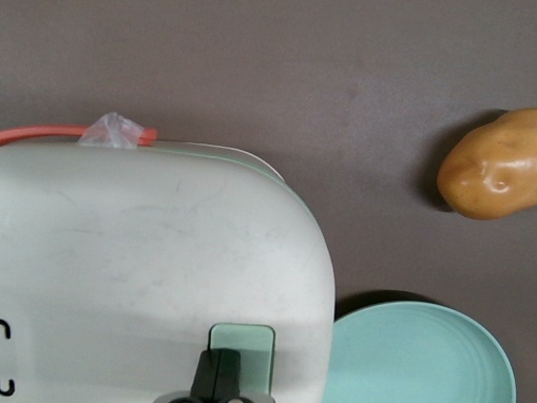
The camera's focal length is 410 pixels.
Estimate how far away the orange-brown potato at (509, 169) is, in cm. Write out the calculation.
Real span ≈ 6.4 cm
Endpoints: (485, 125), (530, 206)
Apparent span = √((530 - 485)² + (206 - 125)²) = 93 px
Distance = focal length · real span / apparent span = 410 · 6.4 / 93 = 28.2 cm
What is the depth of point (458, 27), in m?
0.298
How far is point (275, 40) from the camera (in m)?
0.304
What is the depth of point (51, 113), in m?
0.320
